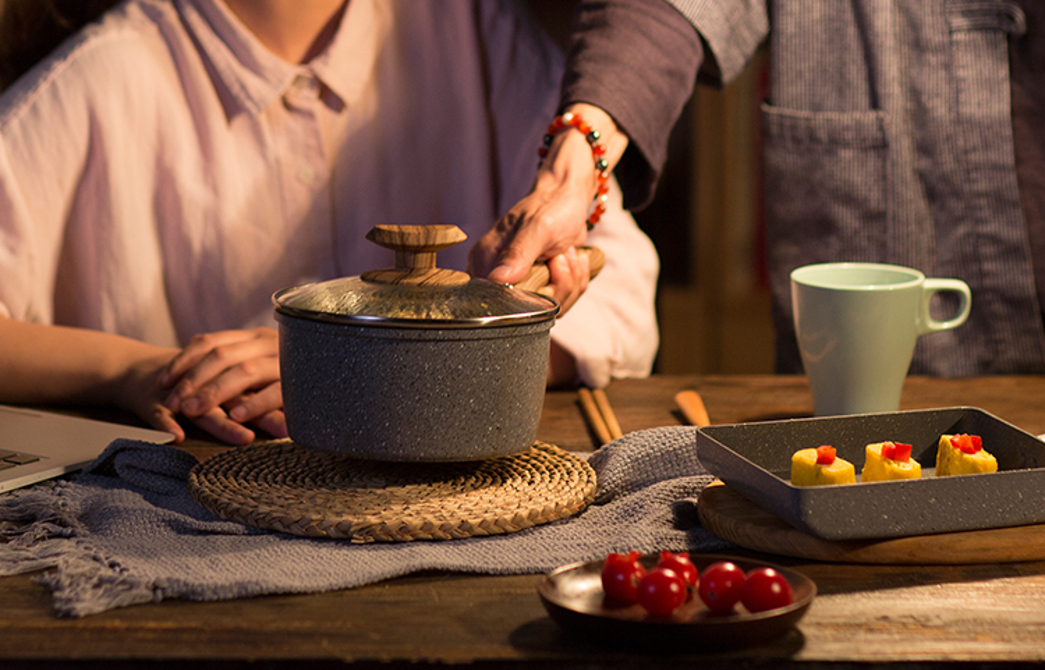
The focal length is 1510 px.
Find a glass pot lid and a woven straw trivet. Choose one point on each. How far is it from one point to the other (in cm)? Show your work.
Glass pot lid: pixel (414, 290), depth ≈ 89.2 cm
Woven straw trivet: pixel (389, 493), depth ≈ 90.4 cm
Difference across the image ≈ 12.3 cm
Depth difference = 90.4 − 89.2 = 1.2 cm
Distance = √(difference across the image² + depth difference²) = √(12.3² + 1.2²) = 12.4 cm
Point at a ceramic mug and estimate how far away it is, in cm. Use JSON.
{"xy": [864, 330], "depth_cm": 106.2}
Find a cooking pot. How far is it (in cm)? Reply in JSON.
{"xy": [414, 357], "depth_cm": 86.3}
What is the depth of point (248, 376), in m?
1.10
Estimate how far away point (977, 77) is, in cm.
151.3
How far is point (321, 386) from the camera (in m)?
0.88
